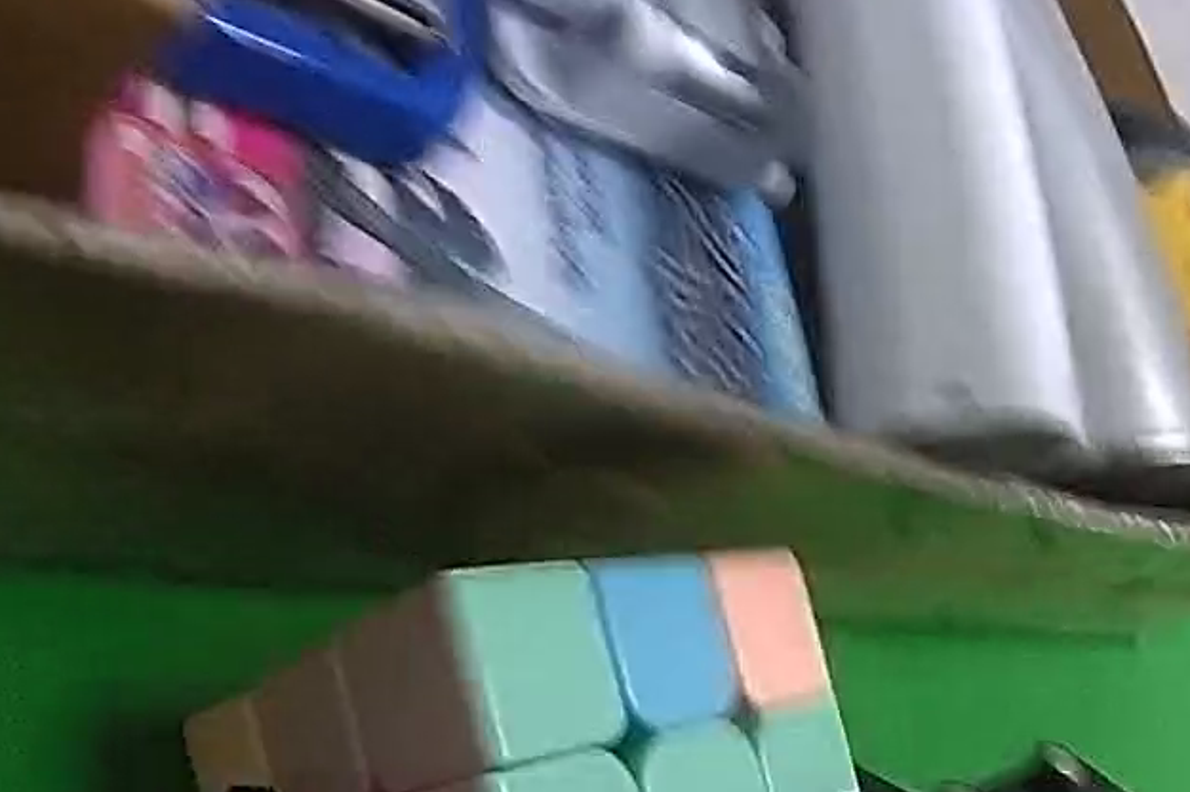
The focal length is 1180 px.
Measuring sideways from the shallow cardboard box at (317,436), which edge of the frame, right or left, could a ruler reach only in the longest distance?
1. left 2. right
2
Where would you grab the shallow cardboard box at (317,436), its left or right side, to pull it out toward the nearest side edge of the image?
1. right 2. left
2
